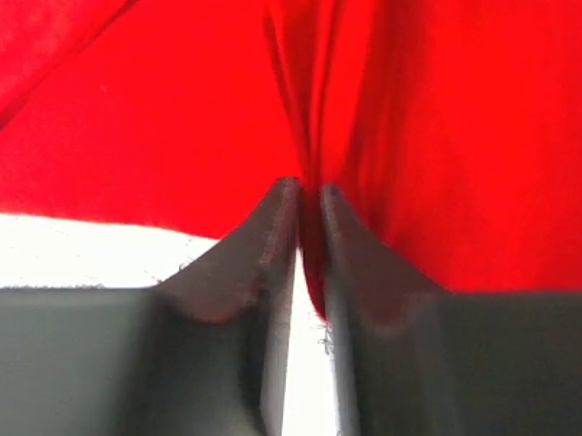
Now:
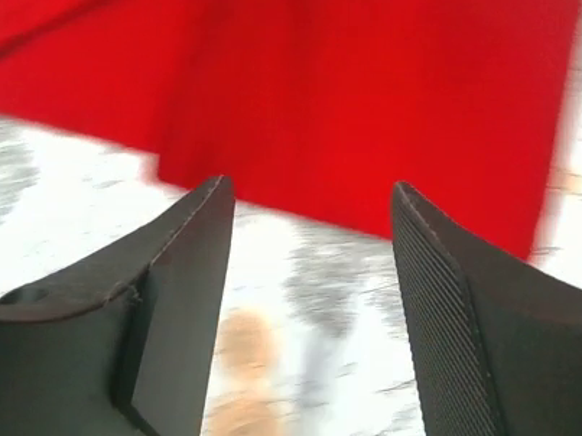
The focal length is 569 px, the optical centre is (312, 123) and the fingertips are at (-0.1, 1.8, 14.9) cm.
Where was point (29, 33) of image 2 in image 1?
[38, 81]
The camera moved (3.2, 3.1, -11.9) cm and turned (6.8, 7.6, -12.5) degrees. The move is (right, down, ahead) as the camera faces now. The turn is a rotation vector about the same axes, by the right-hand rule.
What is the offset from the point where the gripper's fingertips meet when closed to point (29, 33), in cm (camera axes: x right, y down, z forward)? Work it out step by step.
Same point in image 1: (38, 81)
Lens distortion: small
Corrected for the turn = (38, 81) rotated by (-6.8, -7.6, 12.5) degrees = (-49, 77)
Disparity in x = -49 - 29 = -78 px
Pixels from centre = -49 - 312 = -361 px
Depth = (focal length · move right - pixels from centre · move ahead) / disparity = (569 · 3.2 - (-361) · (-11.9)) / (-78) = (1820.8 - 4295.9) / (-78) = -2475.1 / (-78) = 31.7 cm
Right of the camera ≈ -15.9 cm
Down from the camera ≈ -5.1 cm
Offset = (right, down, depth) - fingertips = (-15.9, -5.1, 31.7) - (-0.1, 1.8, 14.9) = (-15.8, -6.9, 16.8) cm
Between the fingers? no
